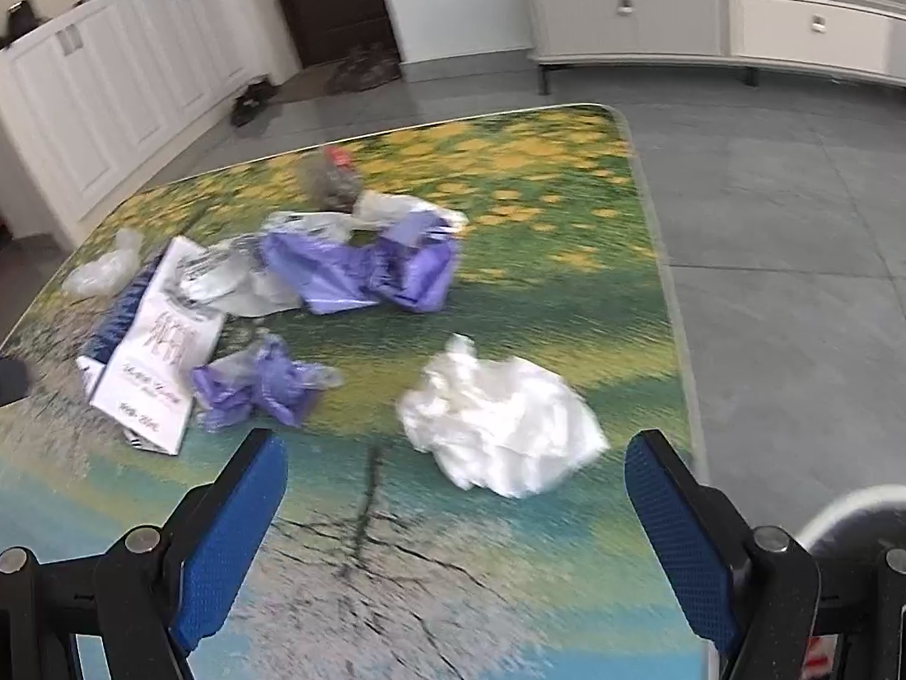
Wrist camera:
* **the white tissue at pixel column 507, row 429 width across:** 6.6 centimeters
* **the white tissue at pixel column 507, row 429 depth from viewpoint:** 17.7 centimeters
